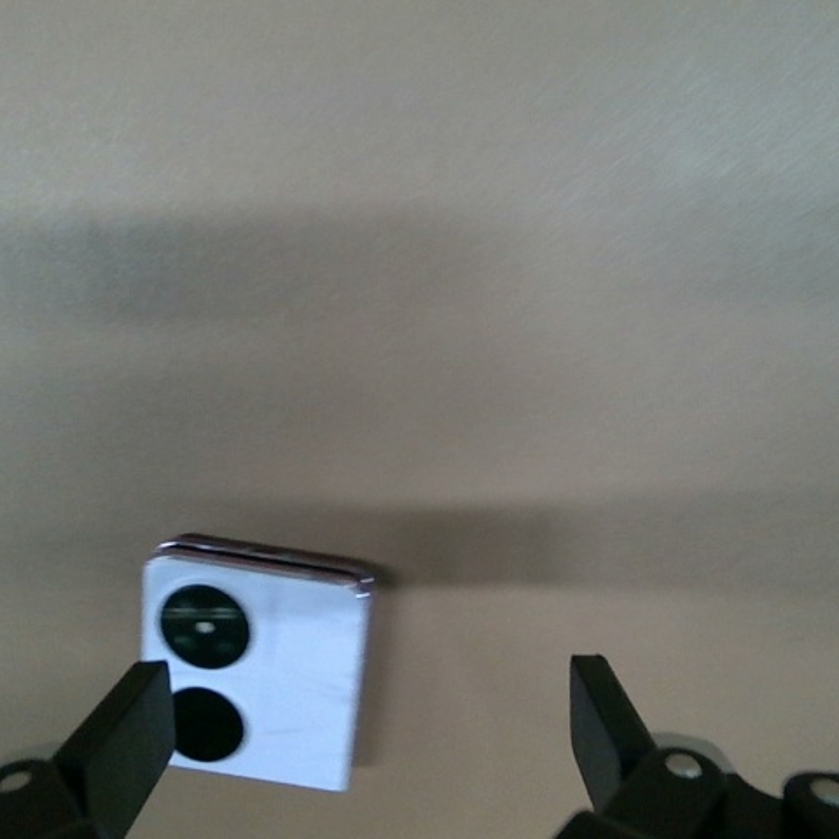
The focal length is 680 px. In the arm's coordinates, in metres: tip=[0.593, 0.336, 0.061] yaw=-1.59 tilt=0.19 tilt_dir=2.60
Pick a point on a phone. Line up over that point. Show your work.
Phone: at (259, 628)
Spot straight below the gripper: (399, 550)
Offset right in the picture: about -0.045 m
Offset up in the picture: about -0.022 m
Picture right, in the arm's axes = (cos(yaw), sin(yaw)) = (cos(-1.59), sin(-1.59)) = (-0.019, -1.000)
Picture up, in the arm's axes = (-sin(yaw), cos(yaw)) = (1.000, -0.019)
Move = offset right * picture right + offset up * picture up = -0.045 * (-0.019, -1.000) + (-0.022) * (1.000, -0.019) = (-0.021, 0.045) m
Goal = tip + move = (0.593, 0.336) + (-0.021, 0.045) = (0.572, 0.381) m
Length of the move = sqrt((-0.021)^2 + 0.045^2) = 0.050 m
Lined up already (within 0.02 m)? 0.050 >= 0.02, so no
